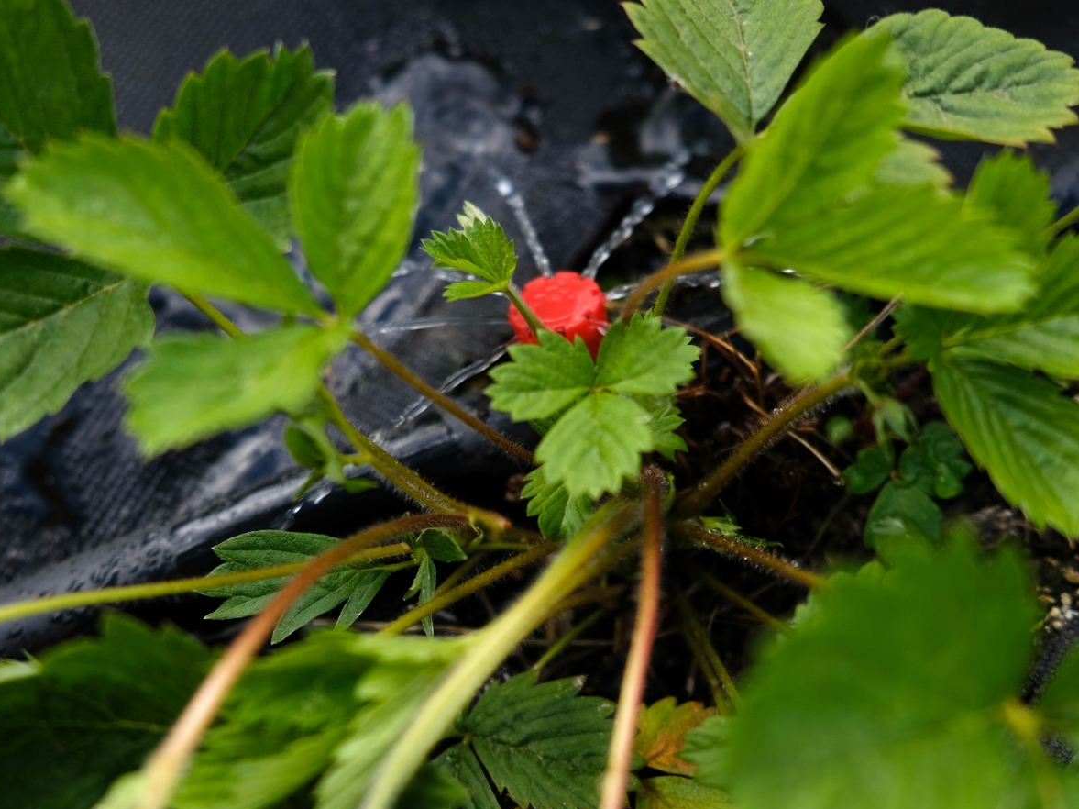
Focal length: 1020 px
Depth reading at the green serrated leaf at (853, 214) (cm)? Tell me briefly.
Roughly 12.7 cm from the viewpoint.

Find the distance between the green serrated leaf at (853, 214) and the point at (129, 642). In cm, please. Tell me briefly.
About 10.7 cm.

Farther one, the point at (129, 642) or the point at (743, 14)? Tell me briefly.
Probably the point at (743, 14).

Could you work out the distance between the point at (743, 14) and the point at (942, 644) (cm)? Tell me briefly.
Best guess: 11.0 cm.

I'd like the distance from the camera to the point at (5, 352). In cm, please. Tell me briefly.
About 15.3 cm from the camera.

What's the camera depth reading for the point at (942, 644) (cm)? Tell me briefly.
Approximately 11.1 cm.

